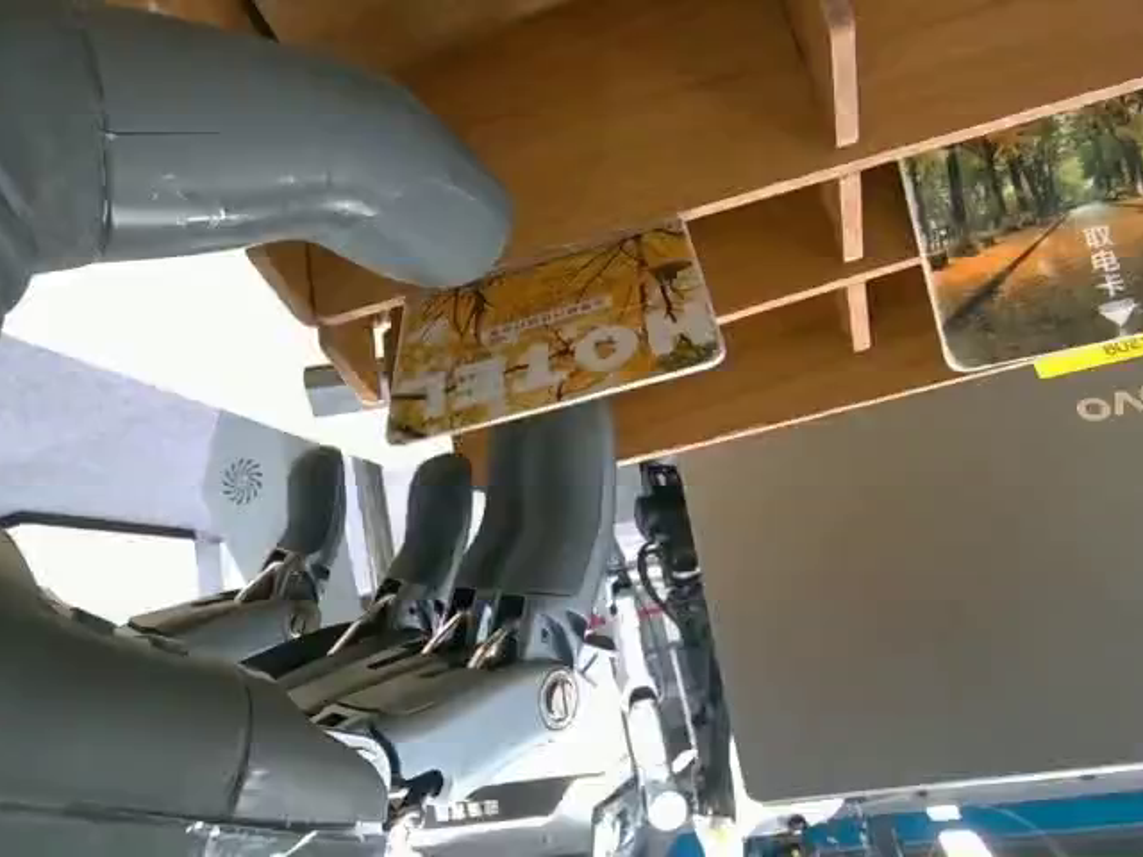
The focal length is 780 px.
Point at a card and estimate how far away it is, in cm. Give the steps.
Pixel: (588, 325)
Edge pixels: (394, 376), (706, 291)
Size in pixels = √((706 - 394)² + (376 - 291)²) = 323 px
Actual size ≈ 5.4 cm
Depth = focal length · actual size / size in pixels = 780 · 5.4 / 323 = 13.0 cm
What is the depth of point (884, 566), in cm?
30.4
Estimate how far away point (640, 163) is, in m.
0.139
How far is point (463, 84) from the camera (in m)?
0.159
